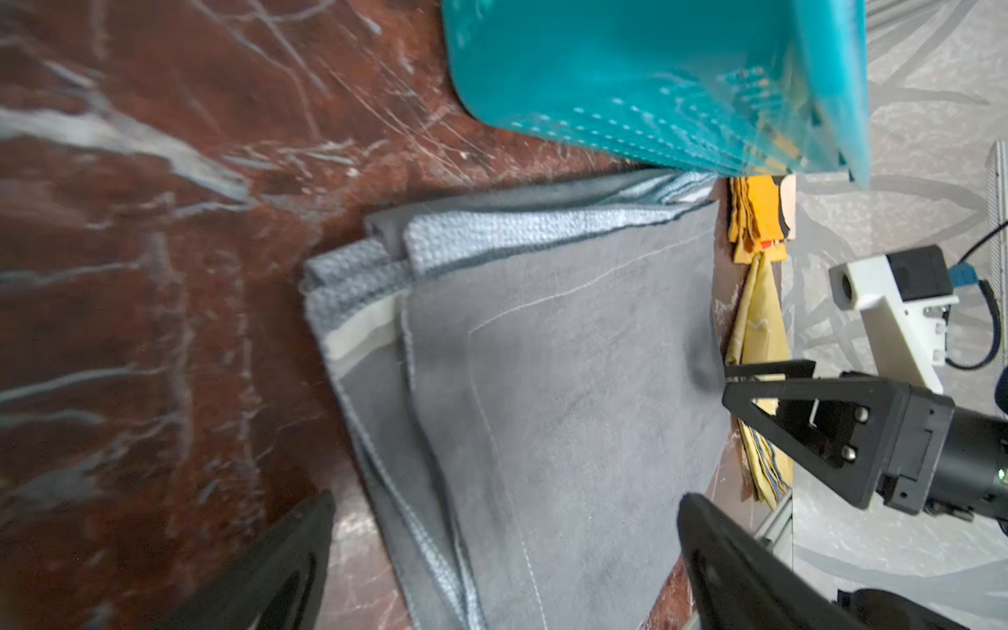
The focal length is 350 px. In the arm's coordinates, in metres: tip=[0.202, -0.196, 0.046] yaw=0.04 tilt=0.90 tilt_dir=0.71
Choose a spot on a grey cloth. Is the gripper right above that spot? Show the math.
Grey cloth: at (565, 361)
Where the gripper would land: (439, 479)
Offset right in the image ≈ 0.061 m
Offset up in the image ≈ 0.033 m
Image right, in the arm's axes = (cos(yaw), sin(yaw)) = (cos(0.04), sin(0.04)) = (0.999, 0.040)
Image up, in the arm's axes = (-sin(yaw), cos(yaw)) = (-0.040, 0.999)
Move = offset right × image right + offset up × image up = 0.061 × (0.999, 0.040) + 0.033 × (-0.040, 0.999) = (0.060, 0.035) m
New position = tip + move = (0.202, -0.196) + (0.060, 0.035) = (0.262, -0.161) m
Distance to move = √(0.060² + 0.035²) = 0.069 m
Lined up (within 0.02 m)? 0.069 ≥ 0.02, so no
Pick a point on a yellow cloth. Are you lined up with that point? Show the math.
Yellow cloth: at (757, 344)
Where the gripper would land: (439, 479)
Offset right in the image ≈ 0.407 m
Offset up in the image ≈ 0.027 m
Image right, in the arm's axes = (cos(yaw), sin(yaw)) = (cos(0.04), sin(0.04)) = (0.999, 0.040)
Image up, in the arm's axes = (-sin(yaw), cos(yaw)) = (-0.040, 0.999)
Move = offset right × image right + offset up × image up = 0.407 × (0.999, 0.040) + 0.027 × (-0.040, 0.999) = (0.406, 0.043) m
New position = tip + move = (0.202, -0.196) + (0.406, 0.043) = (0.608, -0.153) m
Distance to move = √(0.406² + 0.043²) = 0.408 m
Lined up (within 0.02 m)? 0.408 ≥ 0.02, so no
